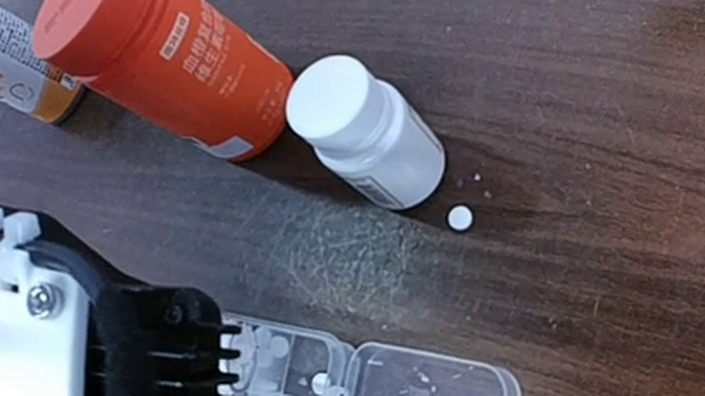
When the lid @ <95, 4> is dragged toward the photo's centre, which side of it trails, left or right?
Left
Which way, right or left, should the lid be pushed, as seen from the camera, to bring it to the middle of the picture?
Right
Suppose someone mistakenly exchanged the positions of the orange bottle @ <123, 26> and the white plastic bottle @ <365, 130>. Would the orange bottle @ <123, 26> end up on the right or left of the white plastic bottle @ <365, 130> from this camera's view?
Right
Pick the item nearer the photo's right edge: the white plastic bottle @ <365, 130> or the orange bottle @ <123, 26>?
The white plastic bottle
